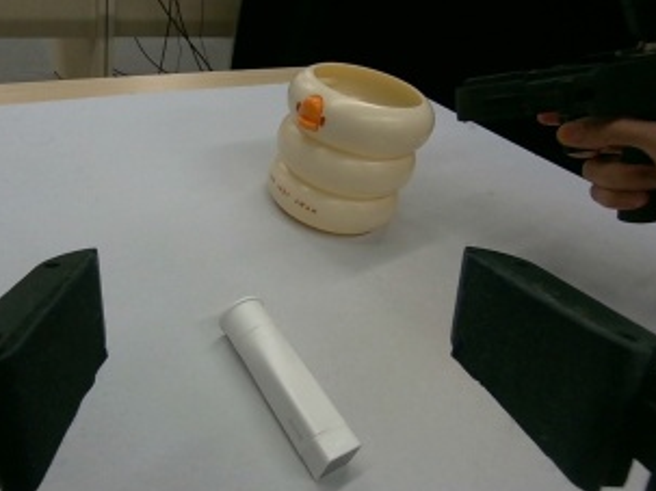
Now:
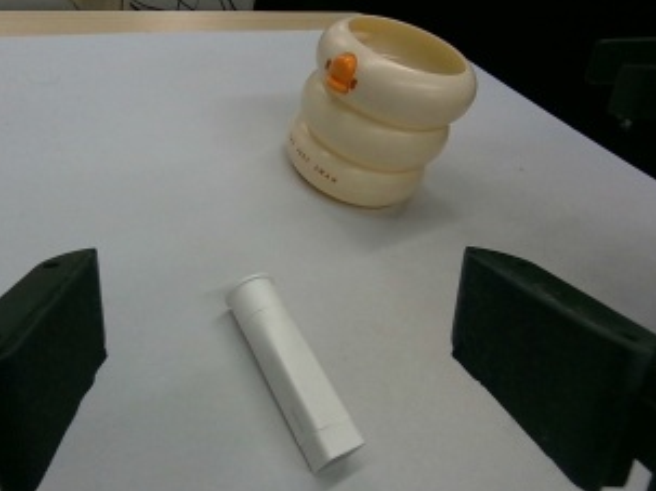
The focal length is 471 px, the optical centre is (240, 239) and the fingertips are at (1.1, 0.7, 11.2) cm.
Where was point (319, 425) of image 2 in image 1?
[316, 430]
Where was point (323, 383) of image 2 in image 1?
[317, 392]
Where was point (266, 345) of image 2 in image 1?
[260, 360]
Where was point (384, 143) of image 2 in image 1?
[357, 173]
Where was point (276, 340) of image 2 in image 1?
[269, 355]
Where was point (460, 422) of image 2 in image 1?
[455, 425]
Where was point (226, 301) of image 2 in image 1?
[220, 325]
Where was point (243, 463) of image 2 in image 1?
[246, 475]
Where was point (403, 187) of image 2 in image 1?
[380, 212]
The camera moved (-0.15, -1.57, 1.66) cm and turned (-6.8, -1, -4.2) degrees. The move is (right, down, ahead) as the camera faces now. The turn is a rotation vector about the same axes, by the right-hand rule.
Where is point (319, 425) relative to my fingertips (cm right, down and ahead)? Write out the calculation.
Match in image 1: (316, 430)
Lens distortion: small
With the camera's turn undone = (316, 430) rotated by (6.8, 1, 4.2) degrees = (310, 373)
Disparity in y = 373 - 425 = -52 px
Pixels from centre = 373 - 239 = 134 px
Depth = (focal length * move down - pixels from centre * move ahead) / disparity = (471 * (-1.57) - 134 * 1.66) / (-52) = (-739.47 - 222.44) / (-52) = -961.91 / (-52) = 18.5 cm
Right of the camera = (x - centre x) * depth / focal length = (319 - 240) * 18.5 / 471 = 3.1 cm
Down from the camera = (y - centre y) * depth / focal length = (425 - 239) * 18.5 / 471 = 7.3 cm
From the fingertips = (right, down, depth) - fingertips = (3.1, 7.3, 18.5) - (1.1, 0.7, 11.2) = (2.0, 6.6, 7.3) cm
Is that point where the fingertips would close? no
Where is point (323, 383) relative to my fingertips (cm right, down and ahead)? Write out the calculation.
Match in image 1: (317, 392)
Lens distortion: small
With the camera's turn undone = (317, 392) rotated by (6.8, 1, 4.2) degrees = (314, 338)
Disparity in y = 338 - 383 = -45 px
Pixels from centre = 338 - 239 = 99 px
Depth = (focal length * move down - pixels from centre * move ahead) / disparity = (471 * (-1.57) - 99 * 1.66) / (-45) = (-739.47 - 164.34) / (-45) = -903.81 / (-45) = 20.1 cm
Right of the camera = (x - centre x) * depth / focal length = (323 - 240) * 20.1 / 471 = 3.5 cm
Down from the camera = (y - centre y) * depth / focal length = (383 - 239) * 20.1 / 471 = 6.1 cm
From the fingertips = (right, down, depth) - fingertips = (3.5, 6.1, 20.1) - (1.1, 0.7, 11.2) = (2.4, 5.4, 8.9) cm
Is that point where the fingertips would close? no
